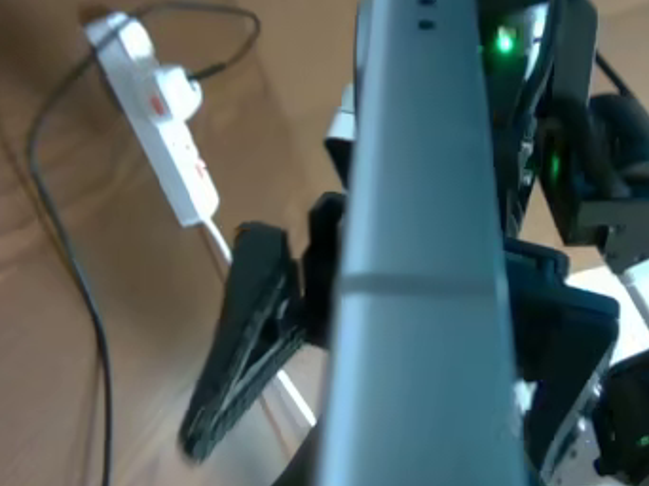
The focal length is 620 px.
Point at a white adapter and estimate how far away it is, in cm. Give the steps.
Pixel: (160, 97)
Edges: (118, 13), (216, 206)
Apparent span = √((216 − 118)² + (206 − 13)²) = 216 px
Actual span ≈ 20.6 cm
Distance from the camera = focal length × actual span / apparent span = 620 × 20.6 / 216 = 59.1 cm
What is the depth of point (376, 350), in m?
0.064
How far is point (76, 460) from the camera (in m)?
0.396
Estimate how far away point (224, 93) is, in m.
0.821
